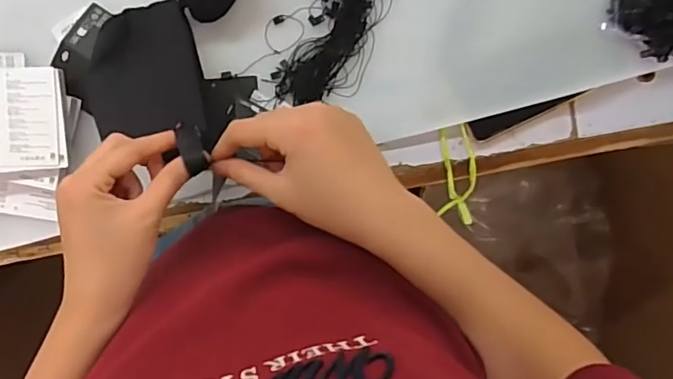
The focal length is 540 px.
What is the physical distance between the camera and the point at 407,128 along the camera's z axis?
53.7 centimetres

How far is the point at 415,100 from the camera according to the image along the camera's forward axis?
0.535m

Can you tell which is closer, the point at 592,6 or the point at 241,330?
the point at 241,330

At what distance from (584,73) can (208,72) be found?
363mm

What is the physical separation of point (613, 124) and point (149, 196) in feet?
1.515

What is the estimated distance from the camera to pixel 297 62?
520 millimetres

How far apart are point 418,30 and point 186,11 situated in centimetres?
22.4

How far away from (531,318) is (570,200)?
0.862m

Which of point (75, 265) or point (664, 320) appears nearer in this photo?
point (75, 265)

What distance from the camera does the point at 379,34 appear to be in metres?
0.520

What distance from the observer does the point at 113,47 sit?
454 millimetres

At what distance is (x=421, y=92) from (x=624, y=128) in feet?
0.700

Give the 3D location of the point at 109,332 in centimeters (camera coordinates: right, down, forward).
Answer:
(-13.8, 8.6, 32.3)

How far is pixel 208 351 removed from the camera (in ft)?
0.931

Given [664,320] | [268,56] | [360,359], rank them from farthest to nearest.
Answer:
[664,320] > [268,56] > [360,359]

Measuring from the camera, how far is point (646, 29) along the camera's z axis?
1.707 feet

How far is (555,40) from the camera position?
1.729 ft

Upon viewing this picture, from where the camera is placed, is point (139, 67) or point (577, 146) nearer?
point (139, 67)

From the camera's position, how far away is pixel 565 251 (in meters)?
1.168

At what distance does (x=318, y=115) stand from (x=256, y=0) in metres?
0.233

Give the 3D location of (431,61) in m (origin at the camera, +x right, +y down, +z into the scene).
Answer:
(0.092, -0.127, 0.532)

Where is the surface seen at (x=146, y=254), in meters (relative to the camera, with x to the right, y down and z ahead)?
(-0.121, 0.041, 0.336)

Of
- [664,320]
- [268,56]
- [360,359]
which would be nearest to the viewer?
[360,359]
